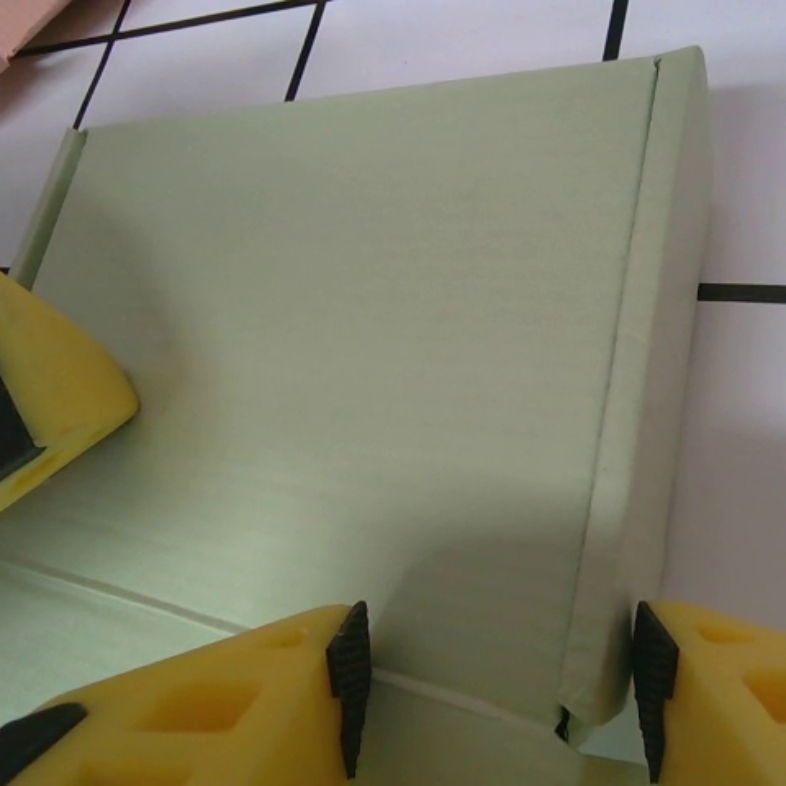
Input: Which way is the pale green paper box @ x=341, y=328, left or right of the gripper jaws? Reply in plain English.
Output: Should be left.
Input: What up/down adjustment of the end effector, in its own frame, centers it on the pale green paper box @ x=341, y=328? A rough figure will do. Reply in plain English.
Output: Shift 3 centimeters up to line up.
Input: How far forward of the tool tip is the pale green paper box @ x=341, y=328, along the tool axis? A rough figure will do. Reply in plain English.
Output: Something like 4 centimeters.
